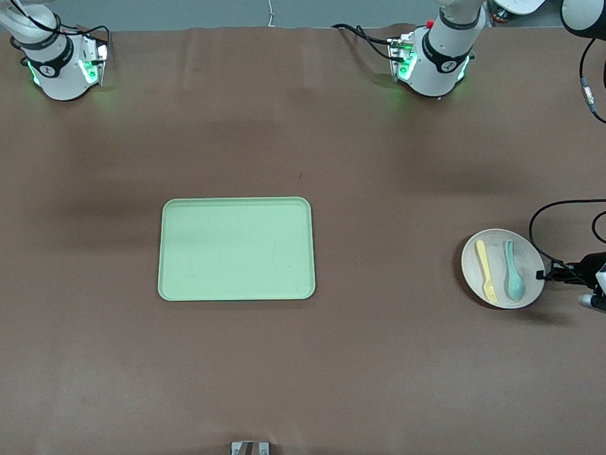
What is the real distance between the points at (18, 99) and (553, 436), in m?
1.59
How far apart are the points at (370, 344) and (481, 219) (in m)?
0.44
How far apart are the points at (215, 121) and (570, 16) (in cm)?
81.3
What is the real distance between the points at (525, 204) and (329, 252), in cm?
53.0
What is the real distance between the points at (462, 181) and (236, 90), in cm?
67.0
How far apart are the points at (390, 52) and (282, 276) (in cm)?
76.6
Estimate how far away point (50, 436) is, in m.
0.99
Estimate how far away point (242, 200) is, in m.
1.18
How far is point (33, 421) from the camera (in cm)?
99.9
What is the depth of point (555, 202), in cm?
116.8
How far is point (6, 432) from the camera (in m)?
0.99
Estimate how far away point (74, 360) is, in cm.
104.6
